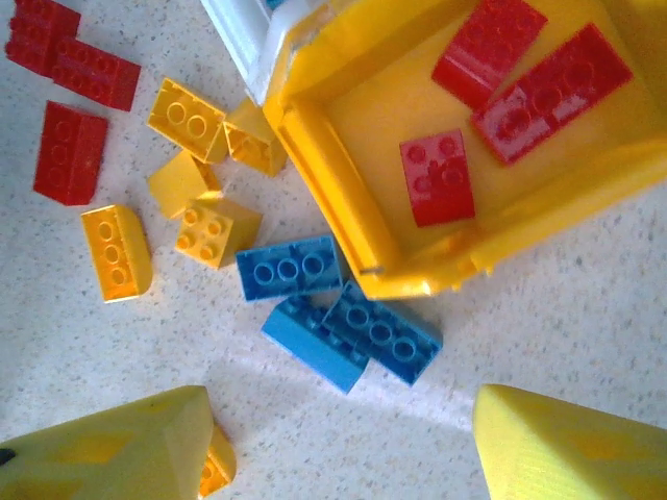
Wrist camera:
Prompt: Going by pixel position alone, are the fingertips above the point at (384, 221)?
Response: no

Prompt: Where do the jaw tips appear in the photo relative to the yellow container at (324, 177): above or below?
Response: below

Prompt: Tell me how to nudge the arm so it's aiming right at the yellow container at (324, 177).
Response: 0.7 centimetres left / 1.5 centimetres up

